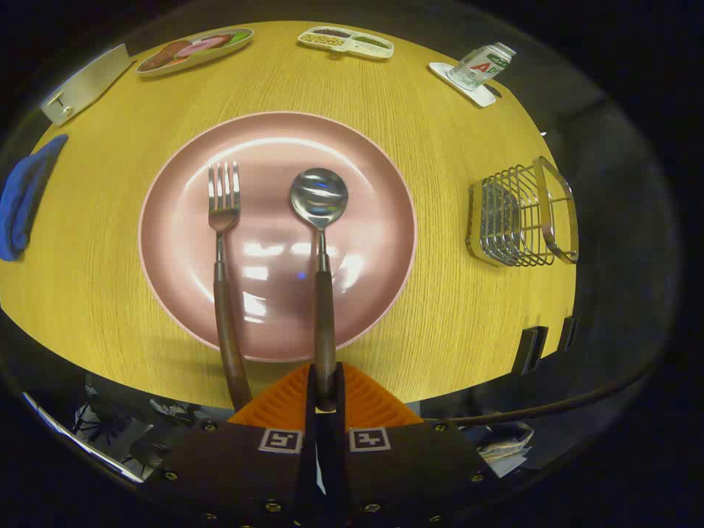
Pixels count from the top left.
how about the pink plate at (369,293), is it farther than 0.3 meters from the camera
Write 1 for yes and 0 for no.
0
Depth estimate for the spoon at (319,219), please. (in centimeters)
17.1 centimeters.
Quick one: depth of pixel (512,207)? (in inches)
7.9 inches.
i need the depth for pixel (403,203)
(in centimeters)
17.8 centimeters.
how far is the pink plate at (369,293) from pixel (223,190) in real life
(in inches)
5.6 inches.
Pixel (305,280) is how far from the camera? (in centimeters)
17.2 centimeters.
